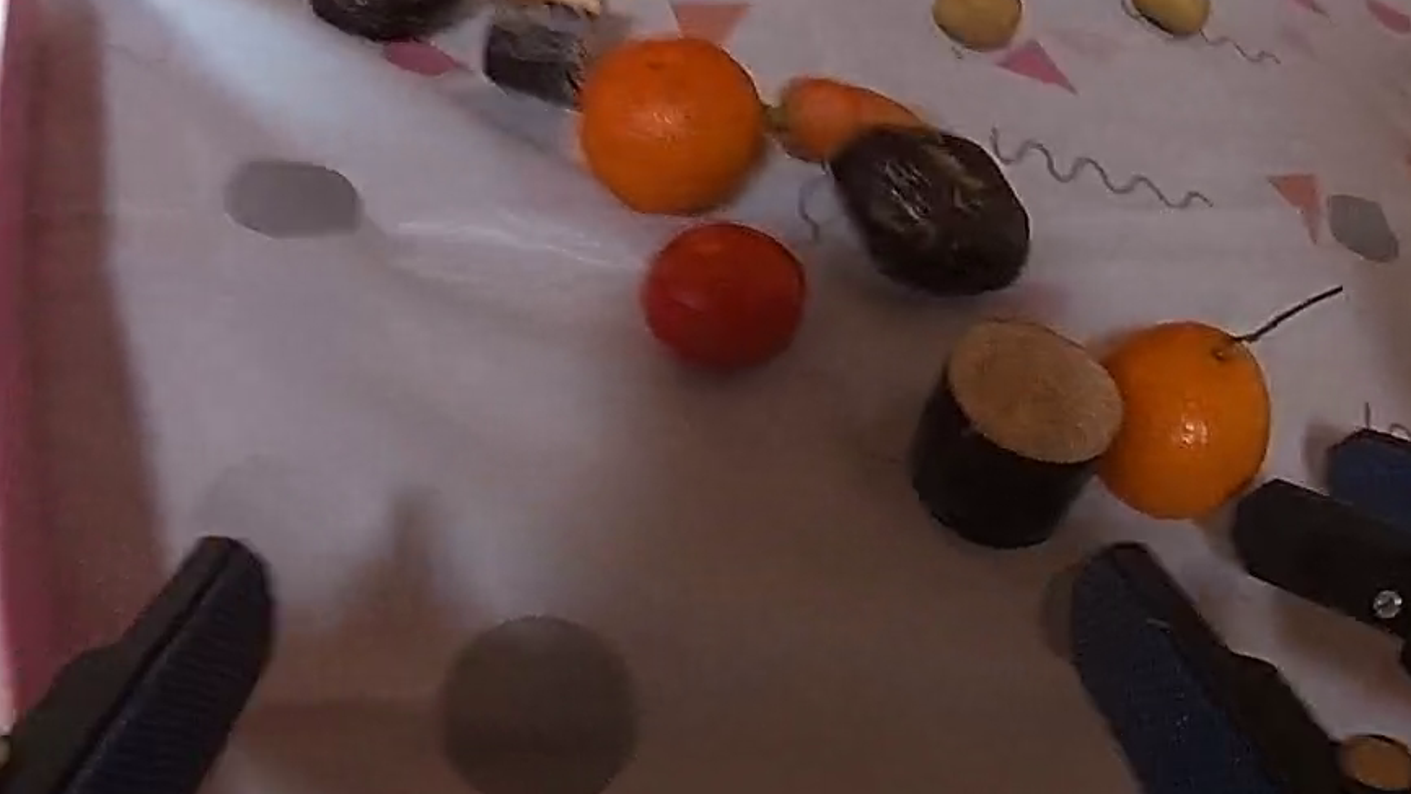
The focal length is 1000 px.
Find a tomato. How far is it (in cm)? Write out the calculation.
Location: (719, 291)
Edge pixels: (642, 296), (804, 296)
Apparent size = 804 - 642 = 162 px
Actual size ≈ 3.0 cm
Depth = focal length * actual size / apparent size = 1000 * 3.0 / 162 = 18.5 cm
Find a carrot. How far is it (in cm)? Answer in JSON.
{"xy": [818, 114], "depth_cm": 23.3}
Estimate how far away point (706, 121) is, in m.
0.207
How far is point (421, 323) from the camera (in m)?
0.190
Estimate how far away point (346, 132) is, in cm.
22.1
